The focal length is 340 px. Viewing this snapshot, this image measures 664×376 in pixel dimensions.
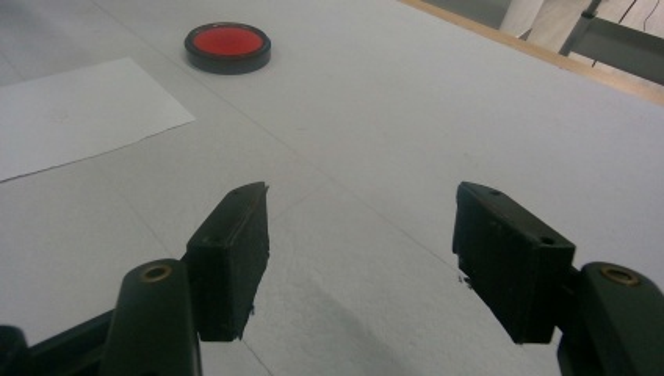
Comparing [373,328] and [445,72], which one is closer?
[373,328]

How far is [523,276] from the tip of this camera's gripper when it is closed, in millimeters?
54

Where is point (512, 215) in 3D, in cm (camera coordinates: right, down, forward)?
(4.2, 0.6, 7.8)

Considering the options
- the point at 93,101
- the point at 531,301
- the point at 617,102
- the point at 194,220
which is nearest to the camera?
the point at 531,301

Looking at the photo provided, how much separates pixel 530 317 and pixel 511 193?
0.510 ft

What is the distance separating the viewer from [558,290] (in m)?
0.068

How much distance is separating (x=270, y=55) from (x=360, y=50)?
0.287 ft

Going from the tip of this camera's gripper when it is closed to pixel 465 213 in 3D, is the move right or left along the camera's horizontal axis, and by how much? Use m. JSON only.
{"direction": "right", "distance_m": 0.028}

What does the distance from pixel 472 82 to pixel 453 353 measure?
9.45 inches

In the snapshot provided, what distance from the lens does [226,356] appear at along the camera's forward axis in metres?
0.129

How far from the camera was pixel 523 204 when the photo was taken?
0.663ft

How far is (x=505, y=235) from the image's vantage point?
7.6 cm

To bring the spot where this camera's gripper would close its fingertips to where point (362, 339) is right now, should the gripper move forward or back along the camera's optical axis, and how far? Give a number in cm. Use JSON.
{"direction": "forward", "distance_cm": 2.6}

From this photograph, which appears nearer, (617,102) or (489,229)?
(489,229)

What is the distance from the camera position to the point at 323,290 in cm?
15.1

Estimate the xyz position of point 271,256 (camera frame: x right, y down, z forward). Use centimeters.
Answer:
(-2.8, 3.2, 16.0)

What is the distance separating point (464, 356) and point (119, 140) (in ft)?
0.705

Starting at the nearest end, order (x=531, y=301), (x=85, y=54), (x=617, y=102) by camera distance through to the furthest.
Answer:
(x=531, y=301) < (x=85, y=54) < (x=617, y=102)

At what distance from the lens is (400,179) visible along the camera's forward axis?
20.5 cm

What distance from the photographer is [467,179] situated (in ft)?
0.696

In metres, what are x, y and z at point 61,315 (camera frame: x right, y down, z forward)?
(-0.105, 0.050, 0.132)

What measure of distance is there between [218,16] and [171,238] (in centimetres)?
26.7

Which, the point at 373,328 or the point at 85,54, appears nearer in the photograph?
the point at 373,328

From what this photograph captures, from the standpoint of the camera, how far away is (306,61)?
0.293 m

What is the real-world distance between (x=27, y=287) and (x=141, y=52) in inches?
8.11

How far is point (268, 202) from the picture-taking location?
0.599ft

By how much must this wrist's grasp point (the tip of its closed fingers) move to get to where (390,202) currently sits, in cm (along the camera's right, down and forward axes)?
(2.4, 0.2, 8.0)
